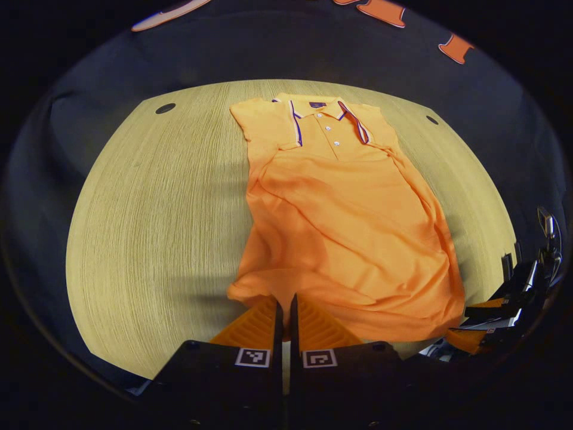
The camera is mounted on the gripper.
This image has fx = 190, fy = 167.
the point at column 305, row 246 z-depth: 0.205 metres
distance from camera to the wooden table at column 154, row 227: 0.208 metres
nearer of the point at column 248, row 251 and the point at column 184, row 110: the point at column 248, row 251
